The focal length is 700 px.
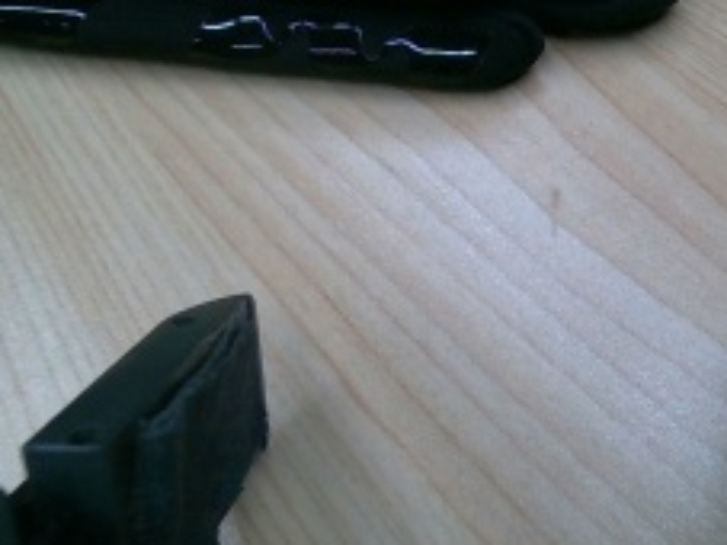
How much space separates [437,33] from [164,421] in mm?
95

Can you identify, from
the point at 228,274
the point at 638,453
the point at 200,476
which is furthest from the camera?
the point at 228,274

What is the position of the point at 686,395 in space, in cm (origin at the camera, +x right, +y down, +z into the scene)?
(4.9, 1.9, 9.9)

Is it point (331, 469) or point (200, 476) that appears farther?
point (331, 469)

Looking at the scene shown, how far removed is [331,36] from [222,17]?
0.069 ft

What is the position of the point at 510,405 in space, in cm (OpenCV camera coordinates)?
(2.2, 2.0, 10.2)

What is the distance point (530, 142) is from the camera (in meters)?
0.126

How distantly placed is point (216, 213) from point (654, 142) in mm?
80

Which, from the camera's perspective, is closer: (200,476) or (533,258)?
(200,476)

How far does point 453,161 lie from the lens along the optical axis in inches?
4.96

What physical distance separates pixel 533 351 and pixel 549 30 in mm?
70

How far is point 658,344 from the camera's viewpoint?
0.104m

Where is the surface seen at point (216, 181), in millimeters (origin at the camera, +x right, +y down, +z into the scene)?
(-25, -16, 130)

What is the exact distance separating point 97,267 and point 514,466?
0.248 ft

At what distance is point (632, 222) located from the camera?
115 mm

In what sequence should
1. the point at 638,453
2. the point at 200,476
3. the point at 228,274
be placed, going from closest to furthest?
the point at 200,476
the point at 638,453
the point at 228,274

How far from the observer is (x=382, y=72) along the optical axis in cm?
13.5

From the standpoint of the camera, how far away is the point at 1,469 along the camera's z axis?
0.108 metres

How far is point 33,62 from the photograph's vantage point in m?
0.150

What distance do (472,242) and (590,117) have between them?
36 millimetres

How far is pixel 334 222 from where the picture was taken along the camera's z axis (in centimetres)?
12.2

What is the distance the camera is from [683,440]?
96 mm

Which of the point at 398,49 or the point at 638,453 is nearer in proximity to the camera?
the point at 638,453
